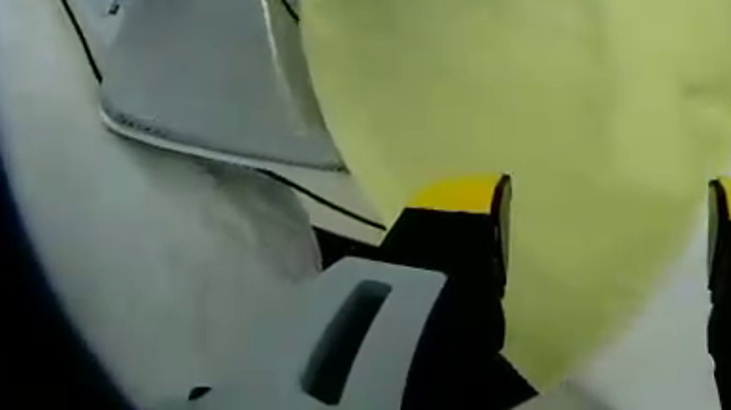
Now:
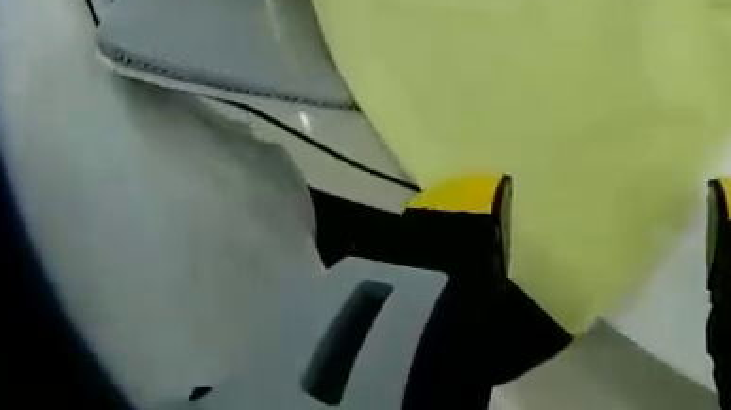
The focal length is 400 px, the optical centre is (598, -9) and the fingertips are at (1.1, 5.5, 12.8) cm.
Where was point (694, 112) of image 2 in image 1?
[665, 191]
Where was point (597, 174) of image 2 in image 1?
[571, 244]
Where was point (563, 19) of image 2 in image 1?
[542, 99]
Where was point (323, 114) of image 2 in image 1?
[316, 174]
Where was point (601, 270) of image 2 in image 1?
[572, 328]
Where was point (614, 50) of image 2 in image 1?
[590, 131]
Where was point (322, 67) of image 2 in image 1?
[313, 128]
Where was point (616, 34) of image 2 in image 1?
[592, 116]
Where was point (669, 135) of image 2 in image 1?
[641, 208]
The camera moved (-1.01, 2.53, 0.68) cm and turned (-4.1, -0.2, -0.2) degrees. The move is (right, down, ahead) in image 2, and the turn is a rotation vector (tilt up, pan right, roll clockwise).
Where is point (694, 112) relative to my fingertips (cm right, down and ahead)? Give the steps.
In image 1: (665, 191)
Lens distortion: too large to triangulate
Depth ≈ 14.1 cm
Right of the camera ≈ 3.6 cm
Down from the camera ≈ 4.5 cm
From the fingertips = (right, down, depth) − fingertips = (3.6, 4.5, 14.1) − (1.1, 5.5, 12.8) = (2.5, -1.0, 1.3) cm
Between the fingers? maybe
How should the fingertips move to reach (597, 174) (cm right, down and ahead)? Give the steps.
In image 1: (571, 244)
Lens distortion: too large to triangulate
Depth ≈ 13.5 cm
Right of the camera ≈ 0.0 cm
Down from the camera ≈ 6.7 cm
From the fingertips = (right, down, depth) − fingertips = (0.0, 6.7, 13.5) − (1.1, 5.5, 12.8) = (-1.1, 1.2, 0.7) cm
Between the fingers? maybe
